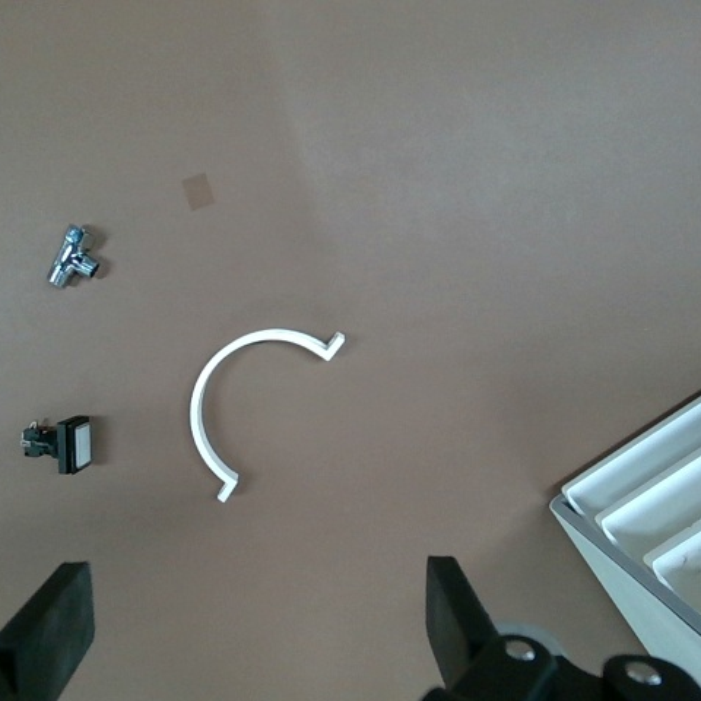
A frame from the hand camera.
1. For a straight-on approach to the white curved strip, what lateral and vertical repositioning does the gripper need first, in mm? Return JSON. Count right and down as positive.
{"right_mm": 30, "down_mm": -37}
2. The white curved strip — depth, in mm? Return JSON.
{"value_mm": 529}
